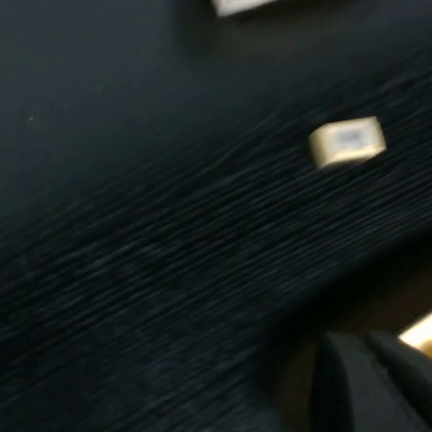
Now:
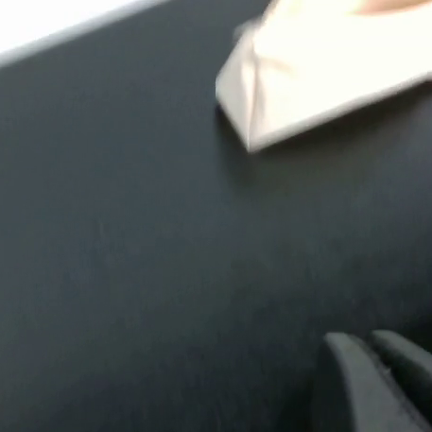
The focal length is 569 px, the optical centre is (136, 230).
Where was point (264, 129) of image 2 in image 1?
out of view
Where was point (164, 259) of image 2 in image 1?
[116, 178]
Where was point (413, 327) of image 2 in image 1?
[400, 259]
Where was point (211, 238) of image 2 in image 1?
[173, 150]
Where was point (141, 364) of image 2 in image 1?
[93, 317]
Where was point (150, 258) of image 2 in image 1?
[97, 177]
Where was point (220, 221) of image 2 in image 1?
[185, 126]
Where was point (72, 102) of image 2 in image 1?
out of view
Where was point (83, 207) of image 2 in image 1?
[0, 102]
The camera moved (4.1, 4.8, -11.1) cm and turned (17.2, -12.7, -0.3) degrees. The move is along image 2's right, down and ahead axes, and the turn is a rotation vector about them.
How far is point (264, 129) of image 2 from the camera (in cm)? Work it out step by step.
In image 1: out of view, so can't triangulate
Depth ≈ 47.2 cm
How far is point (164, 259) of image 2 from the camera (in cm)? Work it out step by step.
In image 1: (116, 178)
Lens distortion: small
With the camera's turn undone = (116, 178) rotated by (-17.2, 12.7, 0.3) degrees = (245, 352)
Shift in y = 352 − 259 = 93 px
Pixels from centre = 352 − 230 = 122 px
Depth = (focal length × move down − pixels from centre × move ahead) ÷ shift = (569 × 4.8 − 122 × (-11.1)) ÷ 93 = (2731.2 − (-1354.2)) ÷ 93 = 4085.4 ÷ 93 = 43.9 cm
